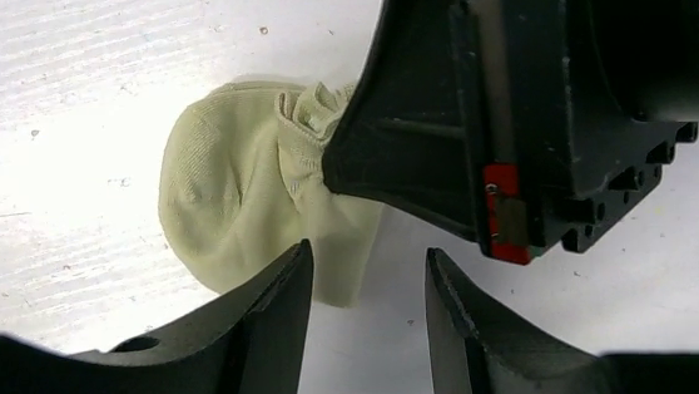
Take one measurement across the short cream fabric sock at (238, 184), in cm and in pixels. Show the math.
Actual size ≈ 7.0 cm
Edges: (160, 176), (360, 198)
Size in pixels = √((360 - 160)² + (198 - 176)²) = 201 px
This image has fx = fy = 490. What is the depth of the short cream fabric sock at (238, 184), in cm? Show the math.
Depth = focal length × actual size / size in pixels = 490 × 7.0 / 201 = 17.1 cm
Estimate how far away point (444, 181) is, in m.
0.122
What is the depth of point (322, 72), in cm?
18.7
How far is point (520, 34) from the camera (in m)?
0.075
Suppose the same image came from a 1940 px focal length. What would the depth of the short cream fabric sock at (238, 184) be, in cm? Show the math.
Depth = focal length × actual size / size in pixels = 1940 × 7.0 / 201 = 67.6 cm
